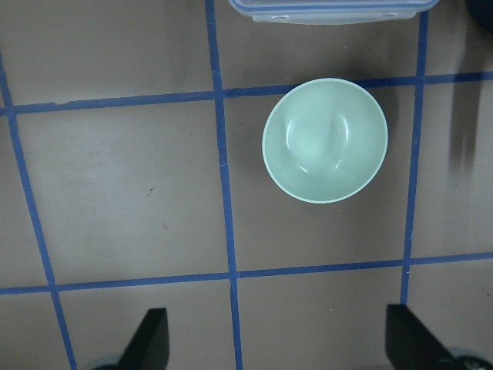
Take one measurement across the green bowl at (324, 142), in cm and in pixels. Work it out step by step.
Actual span ≈ 13.5 cm
Edge pixels: (279, 186), (370, 95)
Span in the image = √((370 − 279)² + (186 − 95)²) = 129 px
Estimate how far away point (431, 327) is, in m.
0.526
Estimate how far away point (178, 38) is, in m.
0.402
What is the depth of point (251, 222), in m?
0.470
